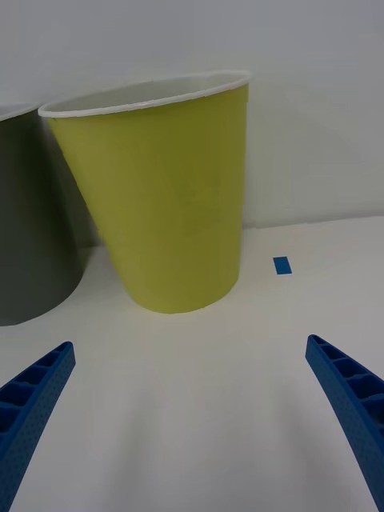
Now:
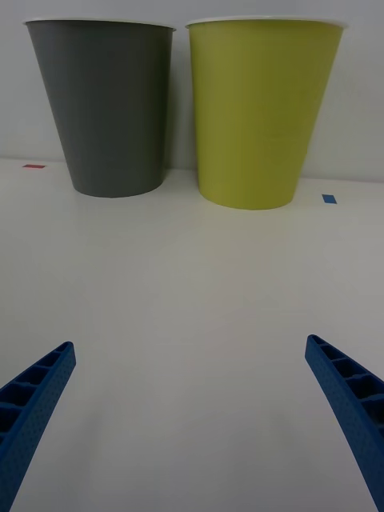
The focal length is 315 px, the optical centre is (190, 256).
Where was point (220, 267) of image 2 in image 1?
[143, 457]
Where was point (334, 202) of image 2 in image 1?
[288, 270]
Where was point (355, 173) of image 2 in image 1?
[309, 212]
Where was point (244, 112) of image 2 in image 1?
[142, 215]
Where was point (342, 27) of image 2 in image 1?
[244, 84]
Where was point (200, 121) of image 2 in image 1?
[96, 220]
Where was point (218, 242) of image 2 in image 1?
[144, 394]
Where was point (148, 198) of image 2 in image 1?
[62, 315]
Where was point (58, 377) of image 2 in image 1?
on the gripper
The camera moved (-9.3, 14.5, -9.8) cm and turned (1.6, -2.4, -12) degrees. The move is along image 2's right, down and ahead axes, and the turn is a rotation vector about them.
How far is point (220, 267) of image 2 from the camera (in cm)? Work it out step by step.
In image 1: (143, 457)
Lens distortion: small
Without the rotation = (143, 457) rotated by (-1.6, 2.4, 12) degrees = (114, 455)
Parallax in y = 455 - 267 = 188 px
Pixels from centre = 455 - 256 = 199 px
Depth = (focal length · move down - pixels from centre · move ahead) / parallax = (315 · 14.5 - 199 · (-9.8)) / 188 = (4567.5 - (-1950.2)) / 188 = 6517.7 / 188 = 34.7 cm
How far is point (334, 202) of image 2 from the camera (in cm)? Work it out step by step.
In image 1: (288, 270)
Lens distortion: small
Without the rotation = (288, 270) rotated by (-1.6, 2.4, 12) degrees = (297, 301)
Parallax in y = 301 - 202 = 99 px
Pixels from centre = 301 - 256 = 45 px
Depth = (focal length · move down - pixels from centre · move ahead) / parallax = (315 · 14.5 - 45 · (-9.8)) / 99 = (4567.5 - (-441)) / 99 = 5008.5 / 99 = 50.6 cm
